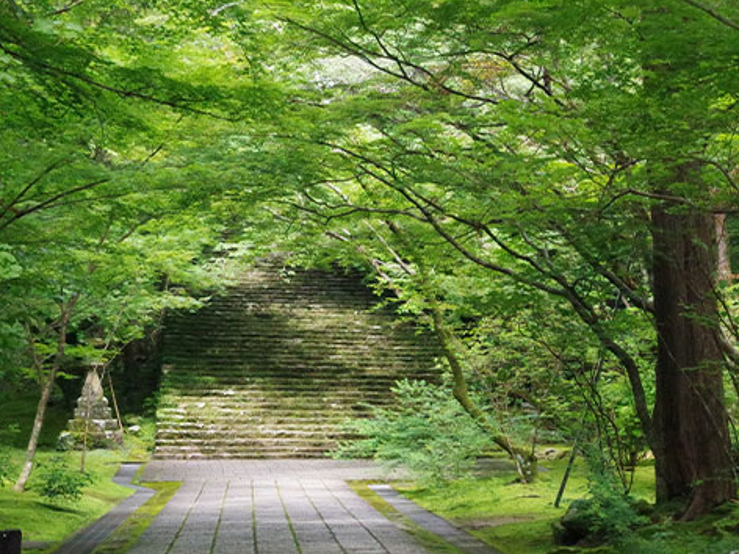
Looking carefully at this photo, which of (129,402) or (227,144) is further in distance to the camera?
(129,402)

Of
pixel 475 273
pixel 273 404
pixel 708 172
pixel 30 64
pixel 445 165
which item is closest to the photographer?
pixel 30 64

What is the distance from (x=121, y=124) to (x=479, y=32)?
3.32m

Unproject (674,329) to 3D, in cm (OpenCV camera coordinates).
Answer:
(309, 54, 1247)

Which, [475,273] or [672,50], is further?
[475,273]

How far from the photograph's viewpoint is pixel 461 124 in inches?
481

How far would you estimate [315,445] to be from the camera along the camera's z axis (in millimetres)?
26023

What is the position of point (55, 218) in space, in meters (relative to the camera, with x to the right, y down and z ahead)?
(-3.09, -0.57, 12.02)

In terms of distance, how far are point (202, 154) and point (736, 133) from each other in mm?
5212

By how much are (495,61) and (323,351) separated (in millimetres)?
15876

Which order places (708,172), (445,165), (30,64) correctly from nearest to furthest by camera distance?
(30,64) → (708,172) → (445,165)

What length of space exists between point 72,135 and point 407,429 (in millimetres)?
9209

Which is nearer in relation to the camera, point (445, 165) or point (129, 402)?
point (445, 165)

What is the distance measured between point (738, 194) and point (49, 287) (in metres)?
5.27

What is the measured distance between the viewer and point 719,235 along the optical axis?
14.6 metres

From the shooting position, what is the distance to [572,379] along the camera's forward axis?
1481 cm

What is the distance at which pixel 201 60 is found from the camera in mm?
12813

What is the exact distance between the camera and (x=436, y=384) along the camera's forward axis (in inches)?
1116

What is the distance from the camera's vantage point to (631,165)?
10.7 m

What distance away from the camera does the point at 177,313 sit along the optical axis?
3118 centimetres

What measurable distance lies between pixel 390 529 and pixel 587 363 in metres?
3.00

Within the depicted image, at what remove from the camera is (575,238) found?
11654 mm

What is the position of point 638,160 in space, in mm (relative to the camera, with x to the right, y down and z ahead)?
(2271, -982, 10483)
